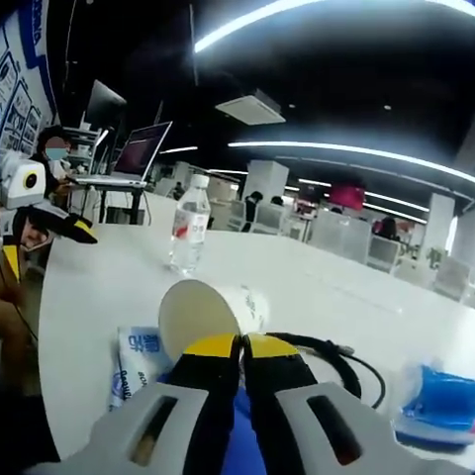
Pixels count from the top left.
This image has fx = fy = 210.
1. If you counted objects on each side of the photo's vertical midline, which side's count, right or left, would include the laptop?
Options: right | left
left
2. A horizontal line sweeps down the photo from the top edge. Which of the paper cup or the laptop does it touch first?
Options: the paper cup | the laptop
the laptop
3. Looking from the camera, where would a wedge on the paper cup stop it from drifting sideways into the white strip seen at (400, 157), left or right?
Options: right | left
right
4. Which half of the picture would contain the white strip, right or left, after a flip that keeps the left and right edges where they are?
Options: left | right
right
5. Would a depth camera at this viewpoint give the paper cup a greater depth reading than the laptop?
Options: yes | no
no
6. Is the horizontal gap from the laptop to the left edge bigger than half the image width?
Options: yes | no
no
